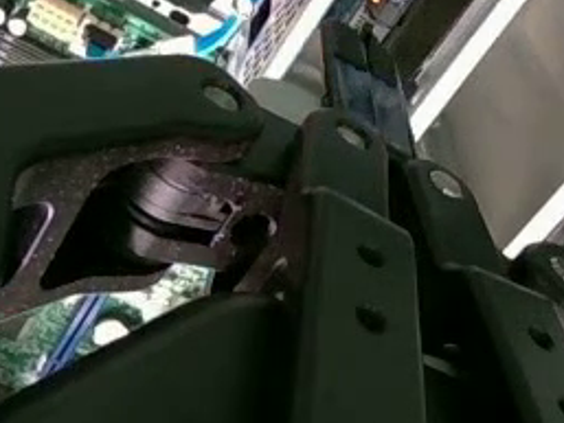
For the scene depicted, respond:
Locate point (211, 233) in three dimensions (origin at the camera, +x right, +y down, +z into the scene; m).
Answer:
(-0.010, 0.003, 0.120)

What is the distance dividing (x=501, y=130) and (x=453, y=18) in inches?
4.68

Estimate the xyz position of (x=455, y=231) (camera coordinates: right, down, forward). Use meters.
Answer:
(0.024, 0.003, 0.120)

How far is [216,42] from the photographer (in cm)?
31.2

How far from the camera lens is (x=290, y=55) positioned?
0.752ft

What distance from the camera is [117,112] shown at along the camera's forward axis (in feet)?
0.325

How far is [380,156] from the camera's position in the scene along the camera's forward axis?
5.02 inches

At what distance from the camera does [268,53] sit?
0.813ft

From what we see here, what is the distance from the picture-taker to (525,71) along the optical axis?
32.8 cm

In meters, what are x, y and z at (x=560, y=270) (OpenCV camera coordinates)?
(0.040, 0.008, 0.125)

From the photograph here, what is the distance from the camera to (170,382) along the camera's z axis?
0.254 feet

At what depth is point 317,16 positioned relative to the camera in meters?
0.222

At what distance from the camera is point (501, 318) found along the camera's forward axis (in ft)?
0.320

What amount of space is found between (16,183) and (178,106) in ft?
0.093

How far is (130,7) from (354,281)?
0.300 meters

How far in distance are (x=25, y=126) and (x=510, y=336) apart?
56 mm
